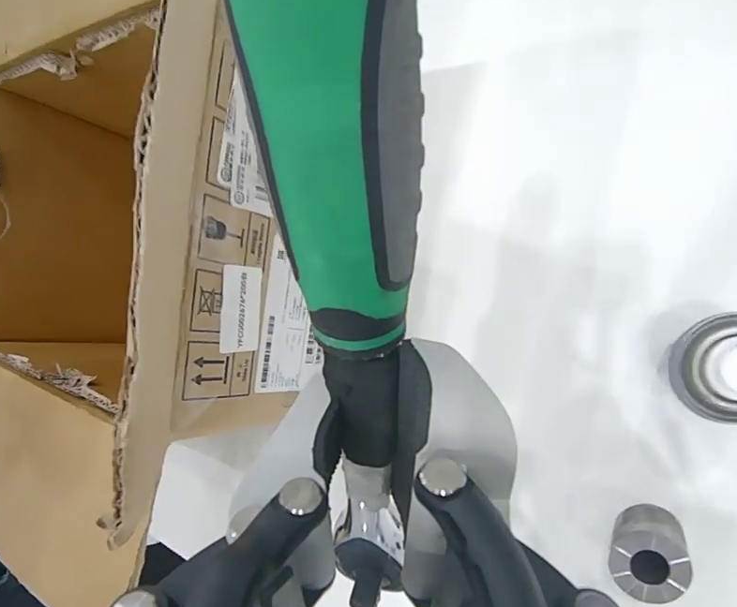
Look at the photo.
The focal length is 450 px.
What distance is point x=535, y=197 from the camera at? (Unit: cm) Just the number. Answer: 30.1
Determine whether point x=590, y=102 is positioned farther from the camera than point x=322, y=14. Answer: Yep.
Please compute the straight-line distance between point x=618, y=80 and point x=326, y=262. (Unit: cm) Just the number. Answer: 28.5
